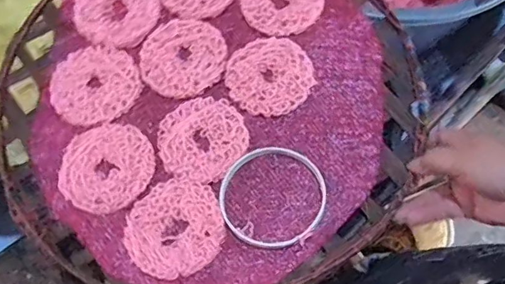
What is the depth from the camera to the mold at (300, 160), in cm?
41.6
